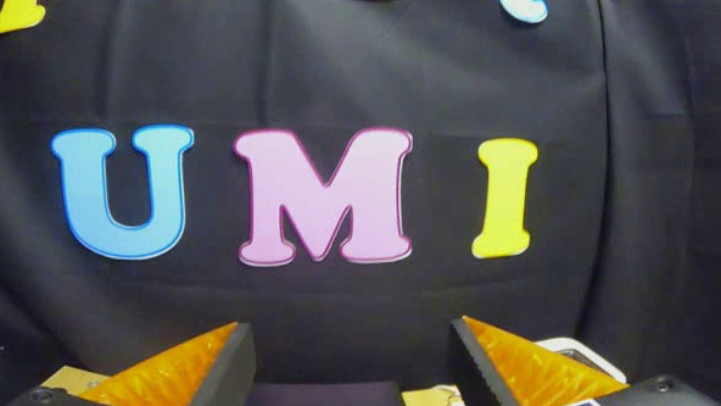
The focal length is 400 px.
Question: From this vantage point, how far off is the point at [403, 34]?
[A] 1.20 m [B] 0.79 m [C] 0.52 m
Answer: B

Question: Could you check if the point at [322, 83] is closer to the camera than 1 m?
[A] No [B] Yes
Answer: B

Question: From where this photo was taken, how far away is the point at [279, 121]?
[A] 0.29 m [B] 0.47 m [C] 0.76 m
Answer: C

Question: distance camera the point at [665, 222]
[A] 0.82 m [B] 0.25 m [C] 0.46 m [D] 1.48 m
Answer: A

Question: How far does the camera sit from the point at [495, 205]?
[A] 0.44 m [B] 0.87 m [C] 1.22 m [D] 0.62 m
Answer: B

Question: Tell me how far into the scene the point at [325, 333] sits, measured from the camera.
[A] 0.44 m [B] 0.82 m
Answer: B

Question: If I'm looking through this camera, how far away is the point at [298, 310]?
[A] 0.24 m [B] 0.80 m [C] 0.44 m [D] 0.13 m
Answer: B

